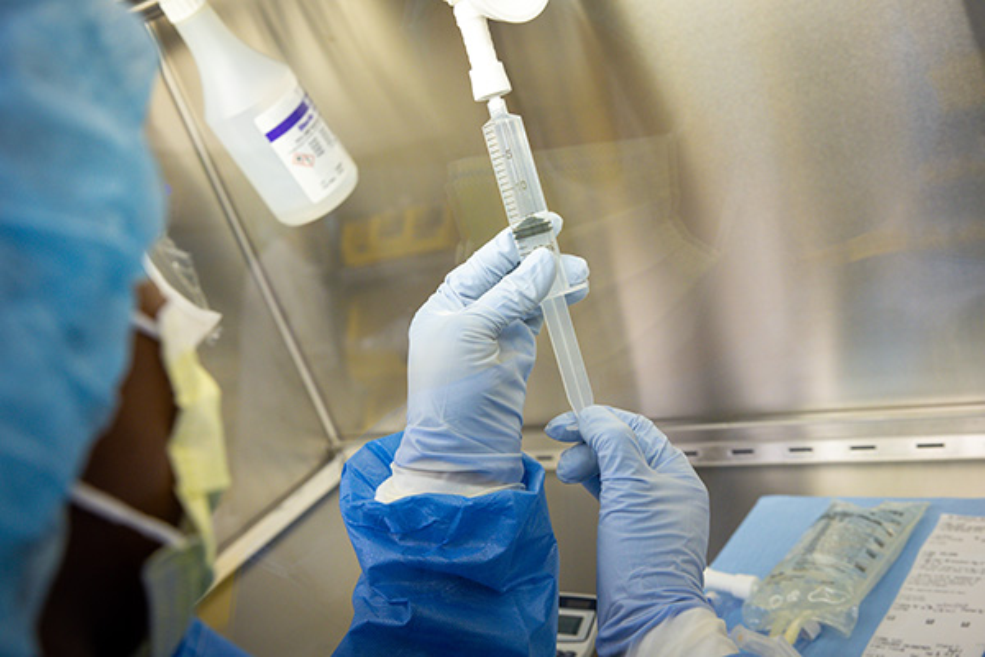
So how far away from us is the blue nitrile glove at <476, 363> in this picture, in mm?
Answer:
It's about 773 mm away.
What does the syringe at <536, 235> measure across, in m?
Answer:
I'd put it at 0.024 m.
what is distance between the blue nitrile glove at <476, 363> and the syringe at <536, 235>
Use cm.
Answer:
My estimate is 9.5 cm.
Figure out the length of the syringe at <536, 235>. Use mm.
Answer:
It's about 214 mm long.
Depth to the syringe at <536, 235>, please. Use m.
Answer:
Looks like 0.798 m.
